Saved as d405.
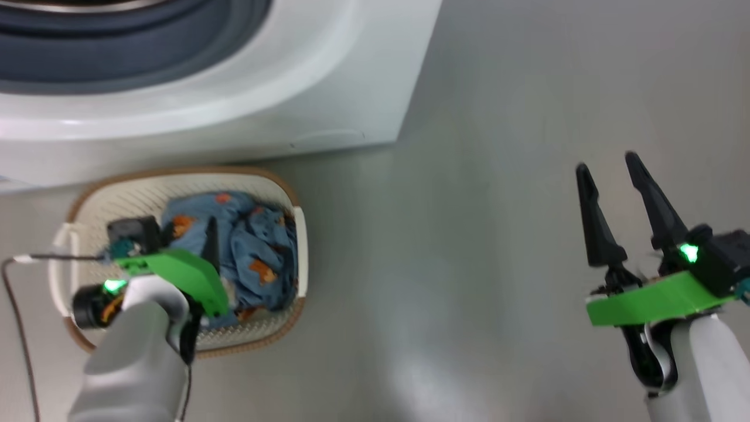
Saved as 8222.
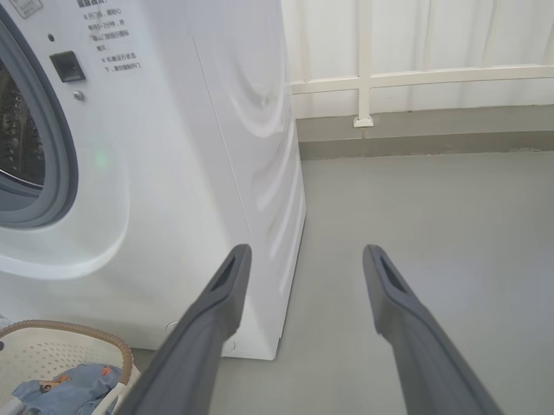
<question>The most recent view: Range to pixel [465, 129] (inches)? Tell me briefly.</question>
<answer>It's 35.0 inches away.</answer>
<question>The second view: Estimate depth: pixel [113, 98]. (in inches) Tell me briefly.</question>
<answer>I'd estimate 8.4 inches.</answer>
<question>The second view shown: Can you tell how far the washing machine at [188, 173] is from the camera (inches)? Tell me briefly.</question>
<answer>Approximately 9.4 inches.</answer>
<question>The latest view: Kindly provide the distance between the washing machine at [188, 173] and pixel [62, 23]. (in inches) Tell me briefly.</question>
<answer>About 5.3 inches.</answer>
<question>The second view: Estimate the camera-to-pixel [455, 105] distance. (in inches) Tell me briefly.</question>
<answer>It's about 39.7 inches away.</answer>
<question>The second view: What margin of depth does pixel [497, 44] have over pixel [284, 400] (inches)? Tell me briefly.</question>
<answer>by 14.7 inches</answer>
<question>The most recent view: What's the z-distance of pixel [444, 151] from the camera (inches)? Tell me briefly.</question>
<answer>The depth is 36.2 inches.</answer>
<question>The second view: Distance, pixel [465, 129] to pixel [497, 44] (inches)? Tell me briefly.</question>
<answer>About 10.2 inches.</answer>
